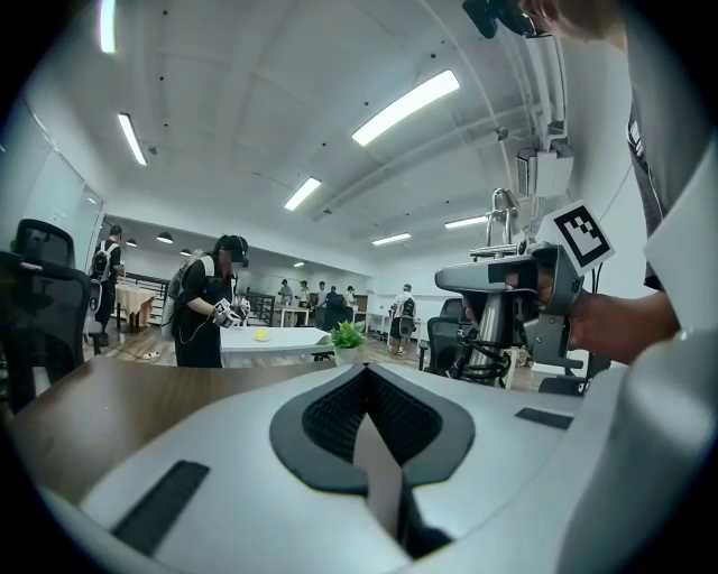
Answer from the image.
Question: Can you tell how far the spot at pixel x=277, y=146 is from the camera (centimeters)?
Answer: about 225.4 cm

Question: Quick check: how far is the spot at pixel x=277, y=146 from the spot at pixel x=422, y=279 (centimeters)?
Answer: about 462.2 cm

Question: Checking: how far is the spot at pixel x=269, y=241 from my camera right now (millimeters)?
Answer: about 3749 mm

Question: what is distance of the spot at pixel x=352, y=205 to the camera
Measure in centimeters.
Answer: about 391.3 cm

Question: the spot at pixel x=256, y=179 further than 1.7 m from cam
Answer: yes

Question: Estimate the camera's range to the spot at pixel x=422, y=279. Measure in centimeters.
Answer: about 471.7 cm

